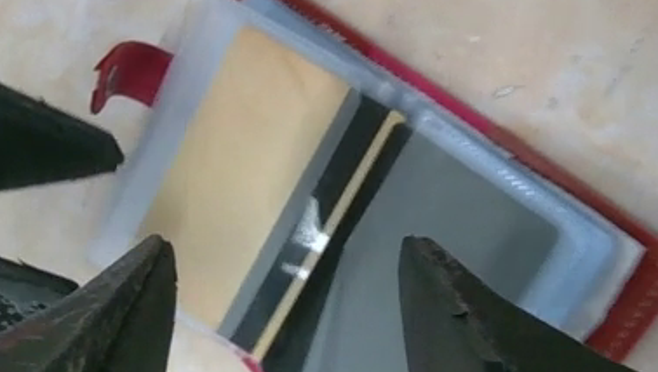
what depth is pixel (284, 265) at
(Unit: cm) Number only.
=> 22.0
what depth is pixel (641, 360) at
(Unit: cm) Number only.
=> 17.7
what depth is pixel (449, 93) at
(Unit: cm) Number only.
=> 20.5
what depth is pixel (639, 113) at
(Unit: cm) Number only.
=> 17.8
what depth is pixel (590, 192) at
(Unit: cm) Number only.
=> 18.4
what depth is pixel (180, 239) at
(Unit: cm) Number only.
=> 24.3
